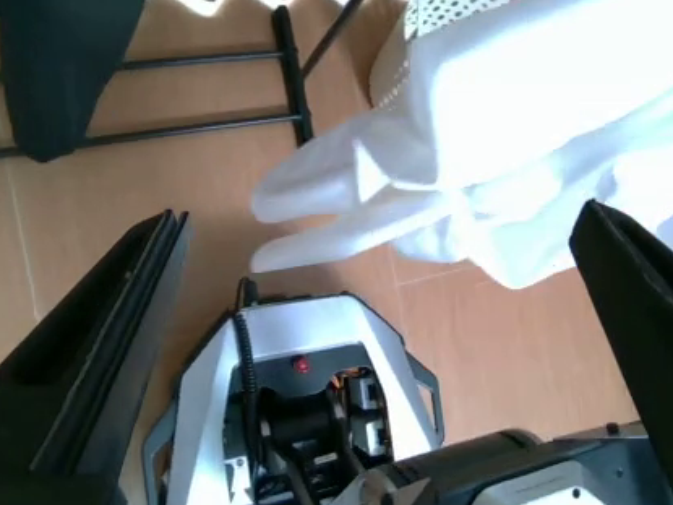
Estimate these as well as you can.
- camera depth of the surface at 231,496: 98.2 centimetres
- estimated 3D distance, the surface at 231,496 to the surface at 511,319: 87.9 centimetres
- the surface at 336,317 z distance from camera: 104.2 centimetres
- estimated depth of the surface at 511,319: 147.1 centimetres
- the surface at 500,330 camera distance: 145.4 centimetres
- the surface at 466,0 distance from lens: 125.5 centimetres
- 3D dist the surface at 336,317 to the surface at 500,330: 61.6 centimetres
